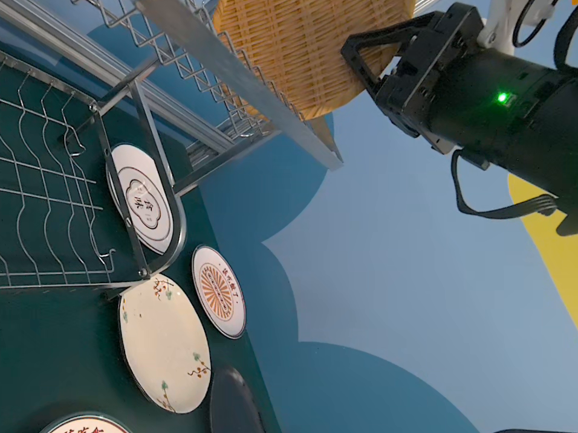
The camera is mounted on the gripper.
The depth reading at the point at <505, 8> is 30.6 cm.
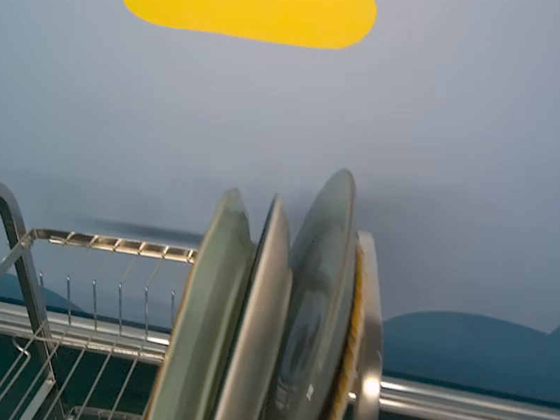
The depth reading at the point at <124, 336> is 68.7 cm.
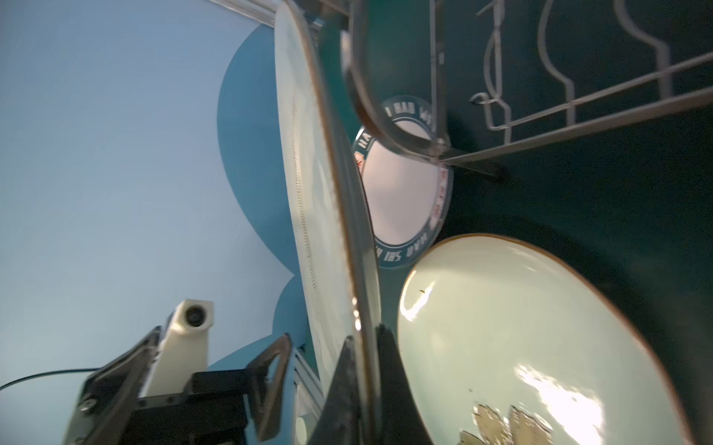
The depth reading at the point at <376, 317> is 8.1 cm.
